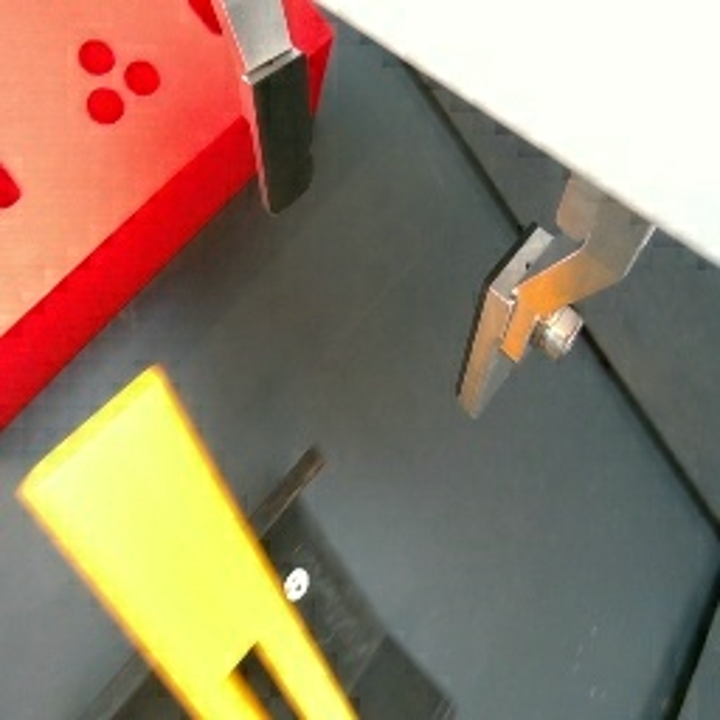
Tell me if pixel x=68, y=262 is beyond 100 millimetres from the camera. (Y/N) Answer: Y
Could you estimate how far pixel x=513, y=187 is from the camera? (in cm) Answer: It's about 30.2 centimetres away.
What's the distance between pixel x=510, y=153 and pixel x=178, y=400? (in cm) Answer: I'd say 24.4 centimetres.
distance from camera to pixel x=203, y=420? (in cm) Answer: Roughly 22.1 centimetres.
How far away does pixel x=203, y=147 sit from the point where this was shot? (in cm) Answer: Its depth is about 20.1 centimetres.
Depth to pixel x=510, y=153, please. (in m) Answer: Close to 0.299 metres.
